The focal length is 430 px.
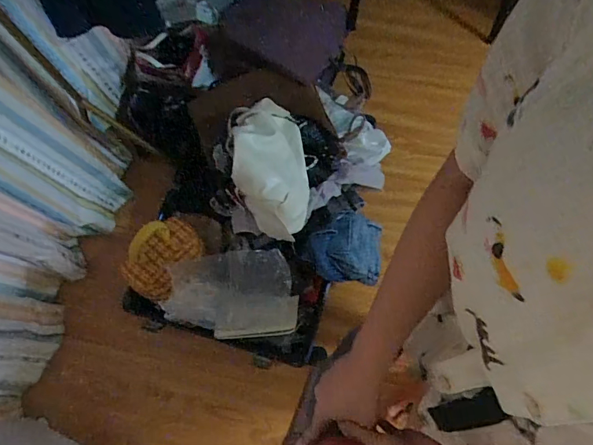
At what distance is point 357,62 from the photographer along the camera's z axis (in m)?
1.39

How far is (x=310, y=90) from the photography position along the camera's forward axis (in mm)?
1348

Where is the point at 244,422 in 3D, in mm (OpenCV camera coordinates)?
(-151, 583, 1256)

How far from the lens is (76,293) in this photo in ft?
4.52

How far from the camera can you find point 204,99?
1367 millimetres

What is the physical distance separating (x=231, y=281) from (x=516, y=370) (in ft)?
3.13

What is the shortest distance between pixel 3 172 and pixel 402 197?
1080 millimetres

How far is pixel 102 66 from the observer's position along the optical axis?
1.39m

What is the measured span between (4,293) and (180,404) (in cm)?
57.3

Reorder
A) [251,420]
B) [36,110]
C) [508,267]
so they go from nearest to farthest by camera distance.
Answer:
[508,267]
[36,110]
[251,420]

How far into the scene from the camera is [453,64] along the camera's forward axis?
4.372ft

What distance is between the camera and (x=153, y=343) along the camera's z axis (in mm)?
1366

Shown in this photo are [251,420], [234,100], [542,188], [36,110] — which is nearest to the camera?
[542,188]

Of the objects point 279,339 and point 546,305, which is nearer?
point 546,305

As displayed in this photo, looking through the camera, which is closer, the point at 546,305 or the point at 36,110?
the point at 546,305

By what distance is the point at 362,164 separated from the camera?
121.6cm

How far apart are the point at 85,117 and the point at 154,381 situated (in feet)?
2.57

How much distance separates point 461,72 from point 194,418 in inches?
52.25

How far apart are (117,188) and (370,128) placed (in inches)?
32.54

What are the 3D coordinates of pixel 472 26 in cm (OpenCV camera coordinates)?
(54.7, -60.6, 133.3)

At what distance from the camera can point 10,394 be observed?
1215 mm

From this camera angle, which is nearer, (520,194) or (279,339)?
(520,194)

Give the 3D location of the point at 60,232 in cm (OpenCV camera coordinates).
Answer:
(-72.7, 2.9, 132.3)
